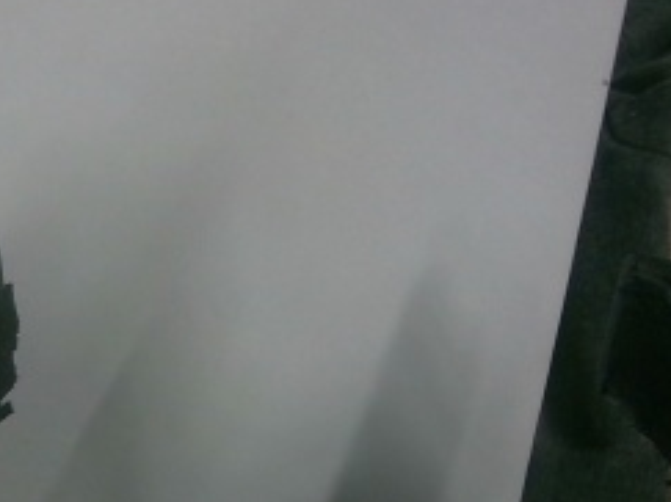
**Question:** Please tell me the depth of pixel 556,445 as seen from the camera.
[a] 145 millimetres
[b] 300 millimetres
[c] 70 millimetres
**Answer:** [a] 145 millimetres

**Question:** Measure the straight-line distance from pixel 556,445 to pixel 324,23.
[a] 61 millimetres
[b] 88 millimetres
[c] 128 millimetres
**Answer:** [c] 128 millimetres

**Question:** In terms of distance to the camera, which is greater: pixel 318,395 or pixel 324,23?
[a] pixel 324,23
[b] pixel 318,395
**Answer:** [a] pixel 324,23

**Question:** the camera and pixel 647,230 less than 110 millimetres apart?
[a] No
[b] Yes
**Answer:** [a] No

**Question:** Is the distance from the camera to pixel 158,169 smaller than the distance from the camera to pixel 175,395?
[a] No
[b] Yes
**Answer:** [a] No

**Question:** distance from camera to pixel 125,318?
[a] 62 millimetres
[b] 125 millimetres
**Answer:** [b] 125 millimetres

**Question:** Compute the norm of the vector from pixel 125,318 to pixel 647,230.
[a] 245 millimetres
[b] 137 millimetres
**Answer:** [b] 137 millimetres

